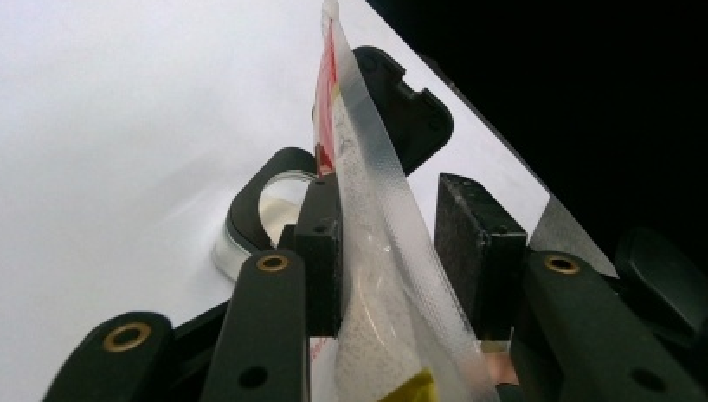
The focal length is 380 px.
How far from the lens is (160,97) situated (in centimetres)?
30.0

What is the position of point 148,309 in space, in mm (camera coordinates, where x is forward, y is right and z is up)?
(241, -133, -70)

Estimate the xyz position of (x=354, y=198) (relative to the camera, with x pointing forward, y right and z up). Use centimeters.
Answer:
(9.4, 0.0, 0.1)

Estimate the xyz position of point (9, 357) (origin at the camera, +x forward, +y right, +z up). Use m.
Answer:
(0.204, -0.187, -0.085)

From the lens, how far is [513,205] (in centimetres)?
43.6

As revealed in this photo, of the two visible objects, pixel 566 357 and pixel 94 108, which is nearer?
pixel 566 357

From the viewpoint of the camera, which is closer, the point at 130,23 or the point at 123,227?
the point at 123,227

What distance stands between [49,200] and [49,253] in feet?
0.12

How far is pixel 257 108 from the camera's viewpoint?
337mm

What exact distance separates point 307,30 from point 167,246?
0.27 metres

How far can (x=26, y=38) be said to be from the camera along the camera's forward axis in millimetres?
271

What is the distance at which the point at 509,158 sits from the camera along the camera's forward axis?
0.47m

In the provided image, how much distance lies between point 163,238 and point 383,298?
0.751 feet

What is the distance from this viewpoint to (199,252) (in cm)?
26.9

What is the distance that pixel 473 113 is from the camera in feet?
1.54

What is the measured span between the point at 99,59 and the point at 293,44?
0.17 metres

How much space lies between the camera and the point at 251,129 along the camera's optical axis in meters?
0.33

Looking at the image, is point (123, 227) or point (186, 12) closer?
point (123, 227)

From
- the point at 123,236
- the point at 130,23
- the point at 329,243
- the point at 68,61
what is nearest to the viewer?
the point at 329,243

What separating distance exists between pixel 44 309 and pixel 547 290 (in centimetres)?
26.7

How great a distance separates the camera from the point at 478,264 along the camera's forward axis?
0.08 metres

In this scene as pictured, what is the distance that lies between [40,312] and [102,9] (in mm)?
240

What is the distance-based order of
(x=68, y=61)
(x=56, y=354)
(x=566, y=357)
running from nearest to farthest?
1. (x=566, y=357)
2. (x=56, y=354)
3. (x=68, y=61)
